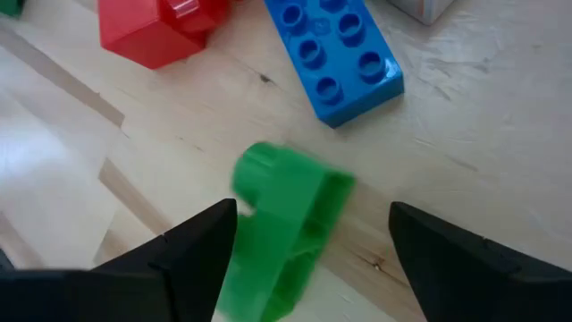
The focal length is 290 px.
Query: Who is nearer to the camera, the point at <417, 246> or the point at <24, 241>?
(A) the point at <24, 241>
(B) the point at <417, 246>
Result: B
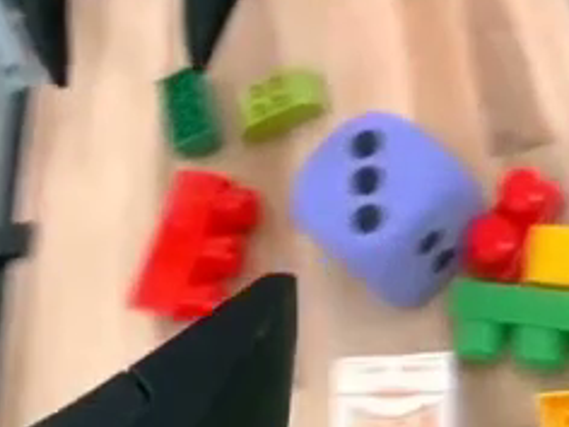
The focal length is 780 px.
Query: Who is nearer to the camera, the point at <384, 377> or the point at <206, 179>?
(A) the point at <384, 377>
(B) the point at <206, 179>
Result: A
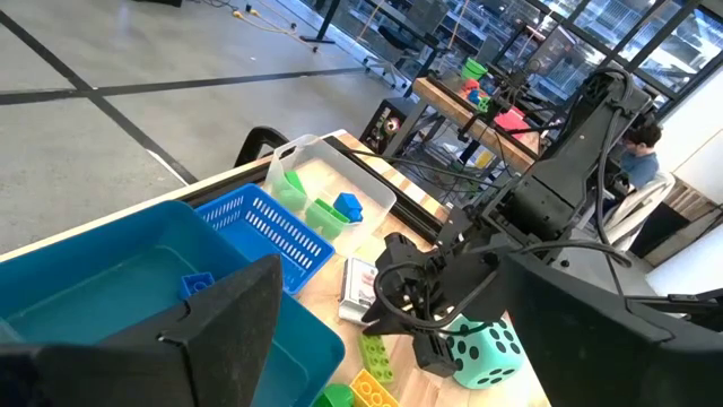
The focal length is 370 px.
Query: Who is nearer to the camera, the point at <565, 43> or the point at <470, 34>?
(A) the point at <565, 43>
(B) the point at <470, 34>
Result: A
